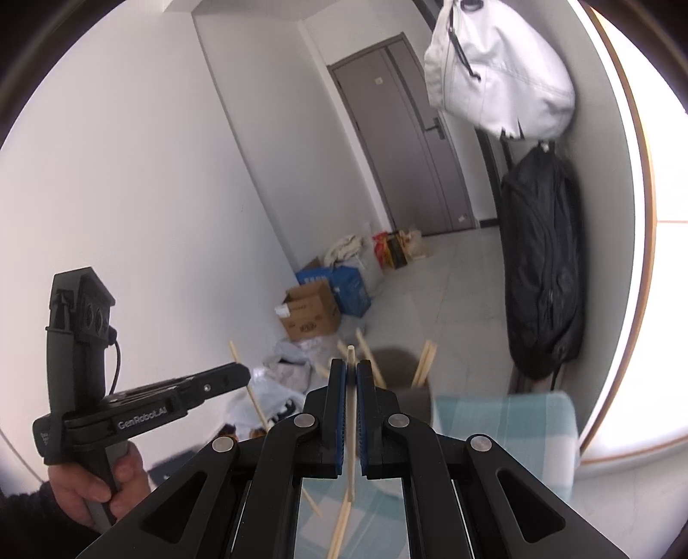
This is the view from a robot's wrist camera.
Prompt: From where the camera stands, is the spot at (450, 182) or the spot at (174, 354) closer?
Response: spot at (174, 354)

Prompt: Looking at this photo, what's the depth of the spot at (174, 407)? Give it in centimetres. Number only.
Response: 11.2

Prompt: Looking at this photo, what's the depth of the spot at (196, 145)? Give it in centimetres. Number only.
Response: 95.9

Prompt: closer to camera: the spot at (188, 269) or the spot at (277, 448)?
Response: spot at (277, 448)

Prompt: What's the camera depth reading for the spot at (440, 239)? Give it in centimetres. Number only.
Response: 226.1

